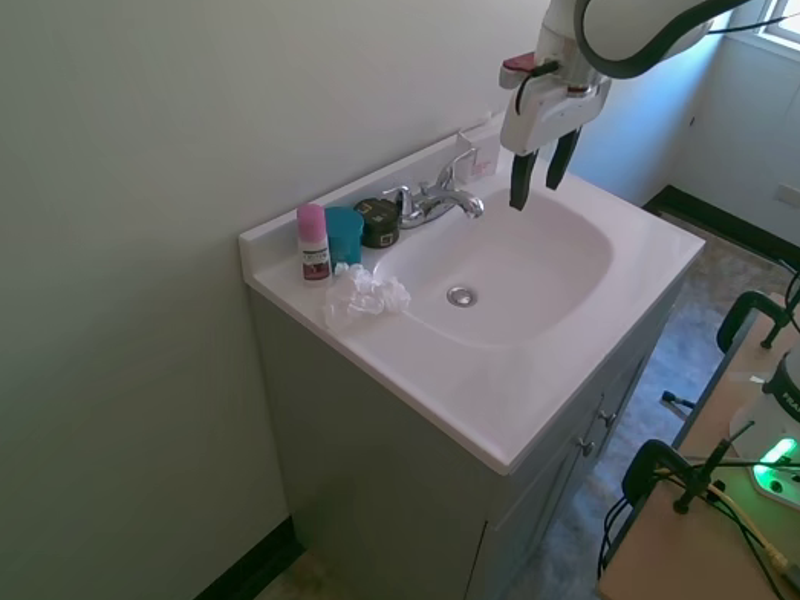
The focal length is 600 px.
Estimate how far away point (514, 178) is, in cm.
76.5
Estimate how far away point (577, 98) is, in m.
0.74
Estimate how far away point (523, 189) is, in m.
0.77
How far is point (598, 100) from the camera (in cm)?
79.0
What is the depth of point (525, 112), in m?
0.66
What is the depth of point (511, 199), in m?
0.79
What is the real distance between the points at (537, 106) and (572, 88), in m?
0.07
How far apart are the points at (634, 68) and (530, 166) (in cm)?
20.8
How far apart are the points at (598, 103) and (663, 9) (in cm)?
27.7
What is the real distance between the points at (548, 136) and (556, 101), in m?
0.04
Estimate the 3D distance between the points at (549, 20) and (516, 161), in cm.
16.3
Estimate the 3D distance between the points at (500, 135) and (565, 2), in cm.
15.3
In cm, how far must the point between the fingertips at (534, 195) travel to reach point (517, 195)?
5.4
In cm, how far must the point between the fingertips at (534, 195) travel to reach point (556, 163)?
5.4
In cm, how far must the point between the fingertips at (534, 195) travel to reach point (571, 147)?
8.0
